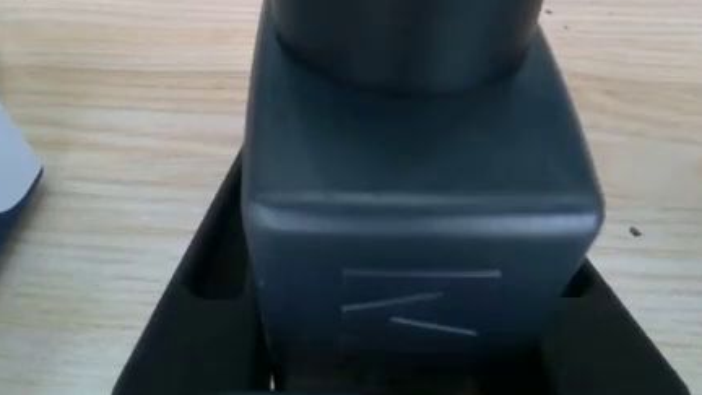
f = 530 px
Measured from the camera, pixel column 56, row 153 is 185 mm away.
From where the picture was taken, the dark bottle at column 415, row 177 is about 57 mm away.
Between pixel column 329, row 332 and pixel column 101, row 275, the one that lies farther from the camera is pixel column 101, row 275.
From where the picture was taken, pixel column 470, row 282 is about 64 mm away.
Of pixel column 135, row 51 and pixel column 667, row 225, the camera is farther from pixel column 135, row 51.
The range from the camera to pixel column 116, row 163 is 179 mm.
